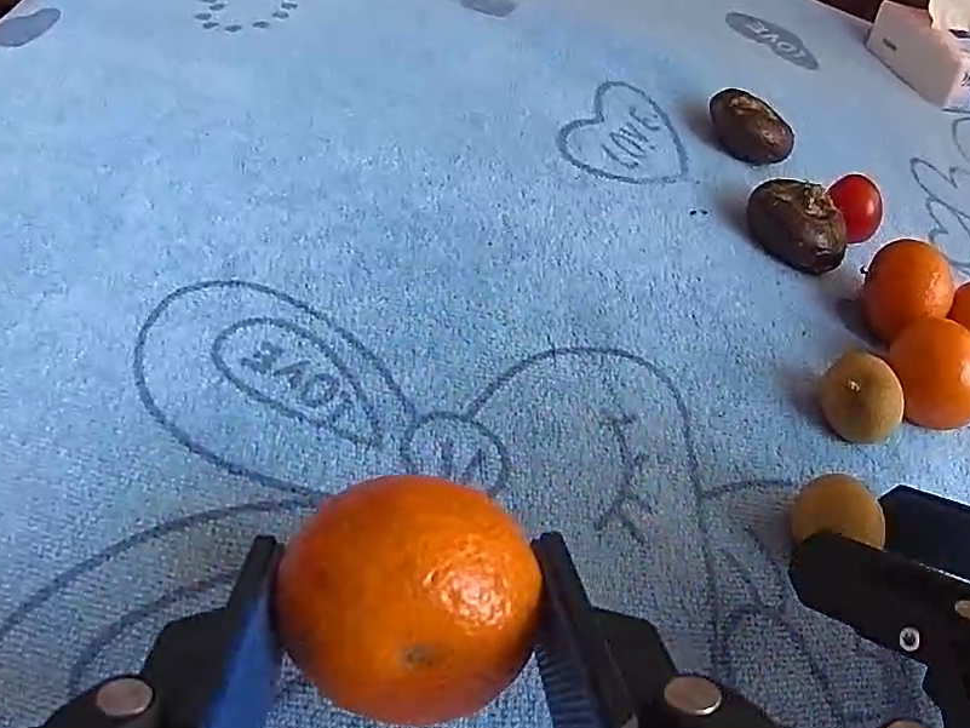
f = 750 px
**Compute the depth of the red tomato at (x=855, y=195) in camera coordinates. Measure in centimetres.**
26.0

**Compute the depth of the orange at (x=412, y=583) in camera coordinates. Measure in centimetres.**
9.6

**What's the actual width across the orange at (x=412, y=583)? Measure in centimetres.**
3.7

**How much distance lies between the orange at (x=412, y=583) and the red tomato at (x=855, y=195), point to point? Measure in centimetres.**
26.4

